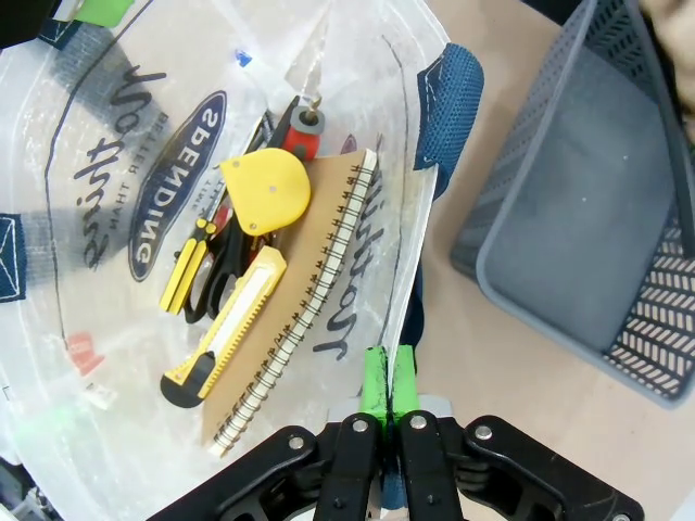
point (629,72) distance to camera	0.332 metres.
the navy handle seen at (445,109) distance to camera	0.112 metres.
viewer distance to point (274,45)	0.255 metres.
